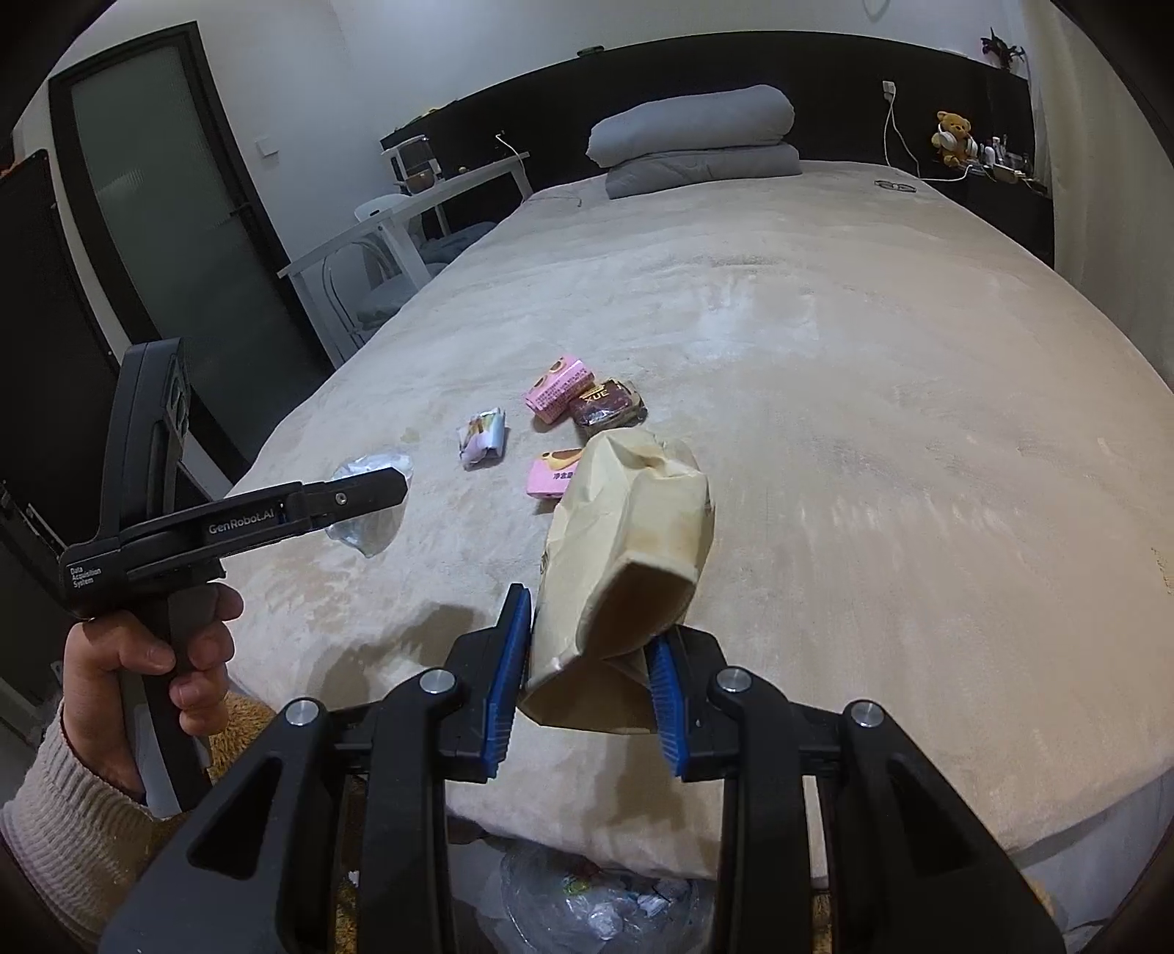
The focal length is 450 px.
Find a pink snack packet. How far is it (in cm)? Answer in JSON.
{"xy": [569, 376], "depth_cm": 40.0}
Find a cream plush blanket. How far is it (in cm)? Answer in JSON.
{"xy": [935, 452], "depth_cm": 27.4}
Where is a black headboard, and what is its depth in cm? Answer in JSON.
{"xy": [548, 111], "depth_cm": 138.0}
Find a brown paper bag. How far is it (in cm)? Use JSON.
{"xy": [629, 538], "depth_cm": 8.8}
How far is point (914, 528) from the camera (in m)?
0.245
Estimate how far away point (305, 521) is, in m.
0.148
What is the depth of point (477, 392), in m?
0.466
